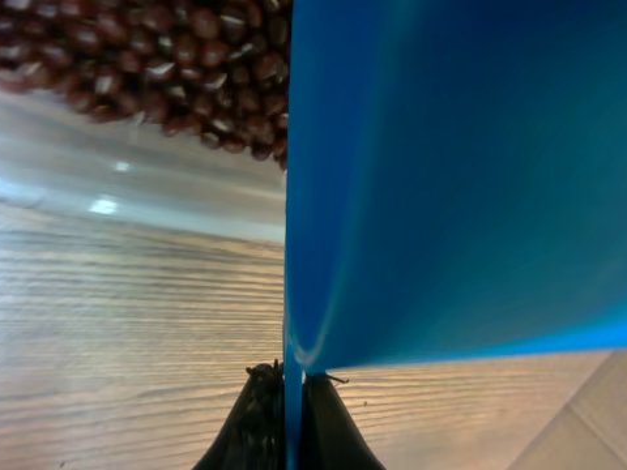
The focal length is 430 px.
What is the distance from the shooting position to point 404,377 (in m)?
0.323

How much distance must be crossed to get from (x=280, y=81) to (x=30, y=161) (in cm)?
9.6

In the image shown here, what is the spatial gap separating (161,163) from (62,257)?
0.186 feet

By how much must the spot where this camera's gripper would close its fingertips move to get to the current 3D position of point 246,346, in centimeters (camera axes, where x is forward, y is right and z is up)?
(14.3, -3.5, -2.8)

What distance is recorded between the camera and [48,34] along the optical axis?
94mm

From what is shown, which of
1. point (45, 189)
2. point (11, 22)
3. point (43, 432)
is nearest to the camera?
point (11, 22)

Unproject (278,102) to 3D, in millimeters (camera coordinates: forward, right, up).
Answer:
(119, -10, 37)

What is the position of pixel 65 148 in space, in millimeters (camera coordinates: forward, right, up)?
(147, -88, 31)

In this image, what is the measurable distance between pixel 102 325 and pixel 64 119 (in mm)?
97

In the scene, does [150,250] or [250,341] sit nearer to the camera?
[150,250]

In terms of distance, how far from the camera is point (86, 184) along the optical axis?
0.157 meters

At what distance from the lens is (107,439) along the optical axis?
0.770 ft

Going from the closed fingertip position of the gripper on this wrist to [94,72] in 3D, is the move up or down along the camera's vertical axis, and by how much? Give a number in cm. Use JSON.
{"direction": "up", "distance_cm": 7.4}

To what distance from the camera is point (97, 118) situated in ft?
0.346

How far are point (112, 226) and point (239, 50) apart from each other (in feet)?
0.325

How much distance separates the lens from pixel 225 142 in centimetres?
12.0

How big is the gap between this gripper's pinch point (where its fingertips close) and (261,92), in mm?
77

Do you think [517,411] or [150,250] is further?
[517,411]

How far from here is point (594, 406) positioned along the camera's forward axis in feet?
1.553

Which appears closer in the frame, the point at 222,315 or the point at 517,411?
the point at 222,315

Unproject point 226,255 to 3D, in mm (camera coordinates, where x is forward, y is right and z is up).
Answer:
(200, -41, -10)

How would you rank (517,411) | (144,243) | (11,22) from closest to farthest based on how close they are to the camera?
(11,22) < (144,243) < (517,411)

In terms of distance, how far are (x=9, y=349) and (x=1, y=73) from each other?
5.46 inches

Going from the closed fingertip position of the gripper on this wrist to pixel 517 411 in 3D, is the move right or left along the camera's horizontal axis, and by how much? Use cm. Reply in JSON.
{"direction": "right", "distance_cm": 21.7}

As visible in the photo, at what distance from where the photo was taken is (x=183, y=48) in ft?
0.336

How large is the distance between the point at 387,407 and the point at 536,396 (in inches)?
8.08

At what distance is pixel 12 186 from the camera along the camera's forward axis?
14.7 centimetres
